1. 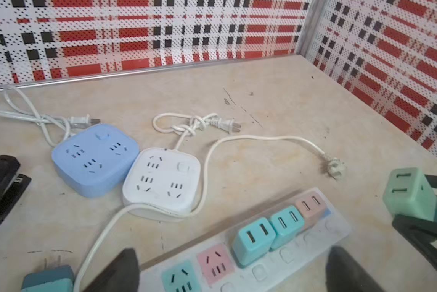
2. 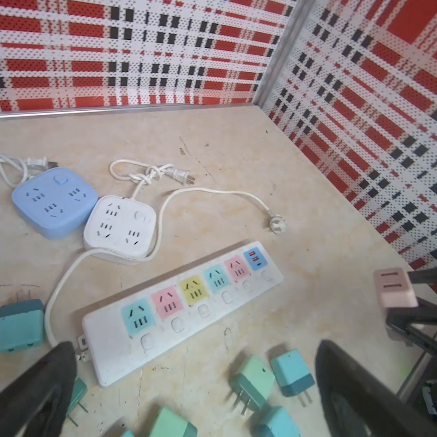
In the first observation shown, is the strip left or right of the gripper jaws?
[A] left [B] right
B
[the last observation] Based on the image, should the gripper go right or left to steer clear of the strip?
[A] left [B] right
B
